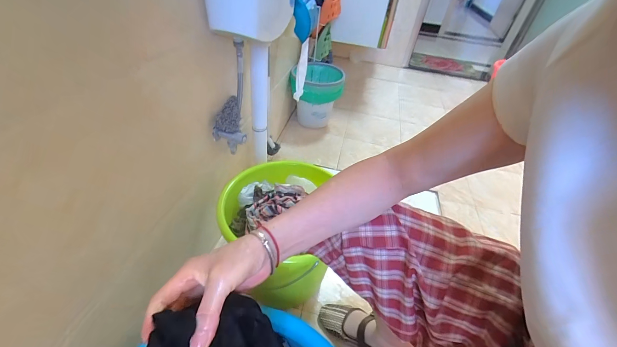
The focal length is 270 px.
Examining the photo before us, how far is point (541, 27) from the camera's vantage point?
1.76 metres

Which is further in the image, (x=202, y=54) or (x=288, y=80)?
(x=288, y=80)

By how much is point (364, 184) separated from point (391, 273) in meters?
0.15

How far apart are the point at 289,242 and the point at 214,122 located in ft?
1.59

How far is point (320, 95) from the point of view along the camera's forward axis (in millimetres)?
1246

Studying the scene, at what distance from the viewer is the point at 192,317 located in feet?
0.81

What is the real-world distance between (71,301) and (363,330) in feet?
1.91

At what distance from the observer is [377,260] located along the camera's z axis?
39.7 centimetres

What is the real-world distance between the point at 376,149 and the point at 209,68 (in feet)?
3.03

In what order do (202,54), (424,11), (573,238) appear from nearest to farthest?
(573,238)
(202,54)
(424,11)

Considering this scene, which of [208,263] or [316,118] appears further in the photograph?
[316,118]

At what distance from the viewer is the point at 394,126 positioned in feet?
4.75

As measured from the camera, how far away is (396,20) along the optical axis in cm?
183.7

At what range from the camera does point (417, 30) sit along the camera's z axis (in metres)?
2.17

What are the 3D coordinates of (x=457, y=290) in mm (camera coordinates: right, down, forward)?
(218, 171, 388)

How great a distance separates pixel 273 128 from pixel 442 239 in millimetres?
1100

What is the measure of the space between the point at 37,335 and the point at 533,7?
2.70 metres

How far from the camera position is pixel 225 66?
0.63m

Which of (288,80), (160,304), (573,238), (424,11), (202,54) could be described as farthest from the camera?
(424,11)

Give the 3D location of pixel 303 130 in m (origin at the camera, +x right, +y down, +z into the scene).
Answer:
(-0.025, -0.222, 1.368)

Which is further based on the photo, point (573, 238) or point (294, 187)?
point (294, 187)

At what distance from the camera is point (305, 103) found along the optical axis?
127.1 cm

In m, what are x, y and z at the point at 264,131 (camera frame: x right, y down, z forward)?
(-0.144, -0.138, 0.872)
